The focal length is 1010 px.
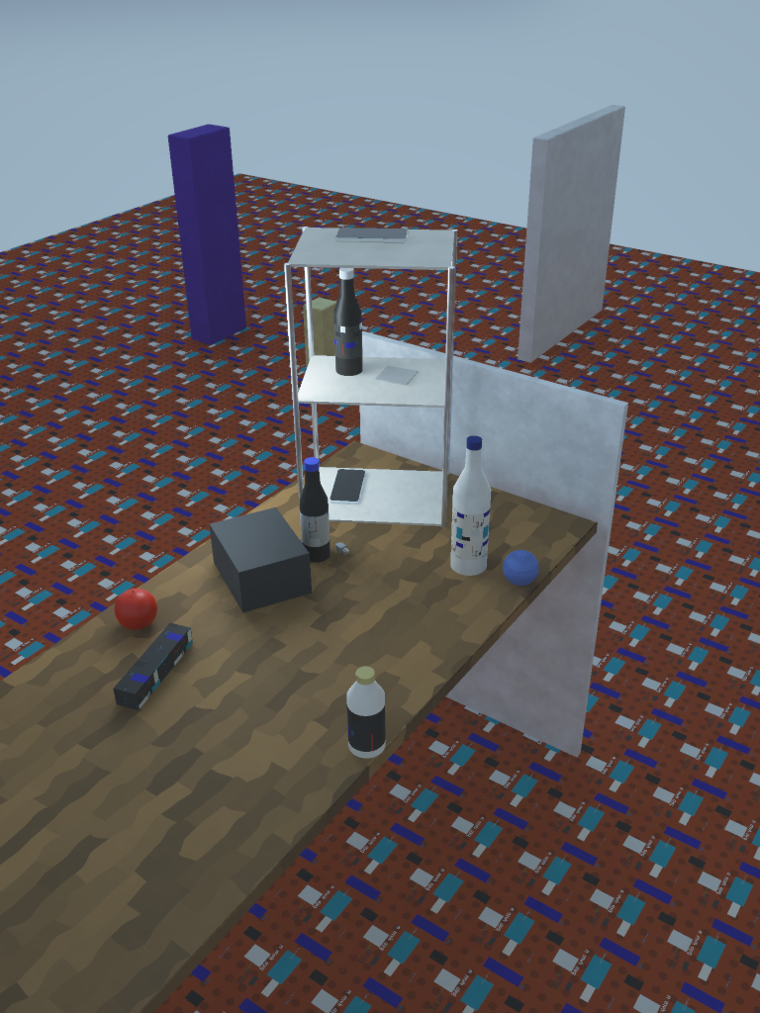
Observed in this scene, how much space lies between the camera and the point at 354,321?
215.4cm

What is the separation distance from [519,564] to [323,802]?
66.4 centimetres

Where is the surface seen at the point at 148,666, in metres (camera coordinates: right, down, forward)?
(-0.414, 0.286, 1.816)

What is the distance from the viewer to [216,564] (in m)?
2.13

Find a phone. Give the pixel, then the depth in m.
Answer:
(371, 234), 2.081 m

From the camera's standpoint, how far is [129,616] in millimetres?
1919

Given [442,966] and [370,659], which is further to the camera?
[442,966]

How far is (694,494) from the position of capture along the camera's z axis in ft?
12.51

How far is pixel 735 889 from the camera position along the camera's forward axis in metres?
2.36

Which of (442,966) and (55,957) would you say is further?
(442,966)

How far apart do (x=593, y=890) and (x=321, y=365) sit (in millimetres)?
1365

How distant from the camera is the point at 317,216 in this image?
6815 millimetres

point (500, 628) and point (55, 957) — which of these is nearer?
point (55, 957)

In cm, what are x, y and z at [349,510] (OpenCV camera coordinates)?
(-6.9, 1.0, 230.4)

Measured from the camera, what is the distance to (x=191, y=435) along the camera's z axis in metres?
4.24

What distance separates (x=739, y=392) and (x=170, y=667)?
342.7 centimetres

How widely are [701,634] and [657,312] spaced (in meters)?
2.66

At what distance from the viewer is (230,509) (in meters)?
3.75
